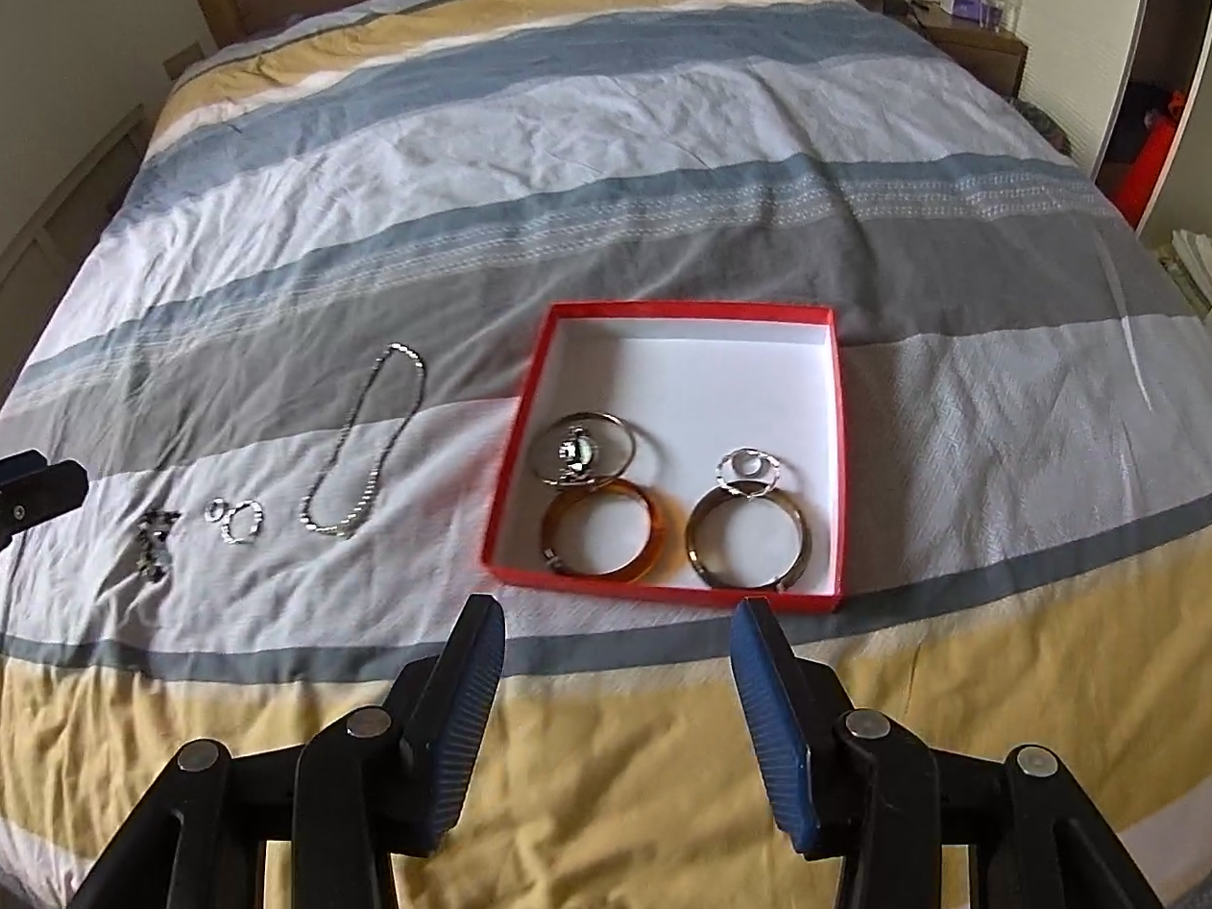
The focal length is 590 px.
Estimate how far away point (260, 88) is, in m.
0.96
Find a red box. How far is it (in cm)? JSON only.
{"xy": [702, 378], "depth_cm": 41.1}
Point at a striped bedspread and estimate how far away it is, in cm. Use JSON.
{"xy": [1086, 568], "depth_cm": 29.1}
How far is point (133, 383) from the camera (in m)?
0.51
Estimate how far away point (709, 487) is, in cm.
36.9
